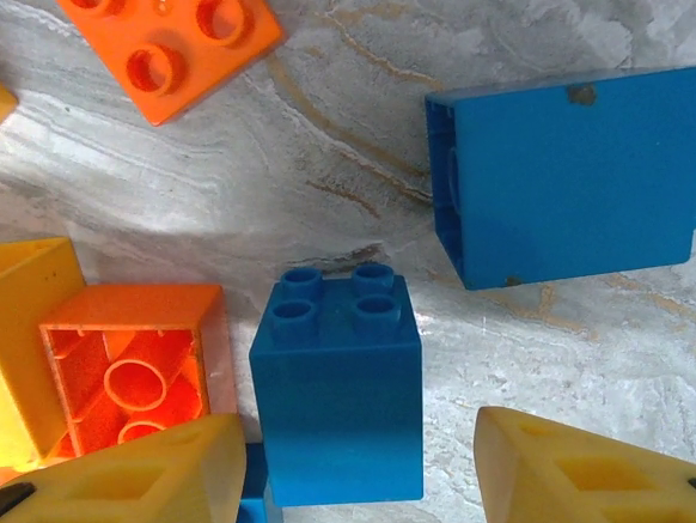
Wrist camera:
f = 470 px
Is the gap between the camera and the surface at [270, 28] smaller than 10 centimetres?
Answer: yes
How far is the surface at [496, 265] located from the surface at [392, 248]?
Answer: roughly 3.6 centimetres
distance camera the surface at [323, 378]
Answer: roughly 8.5 centimetres
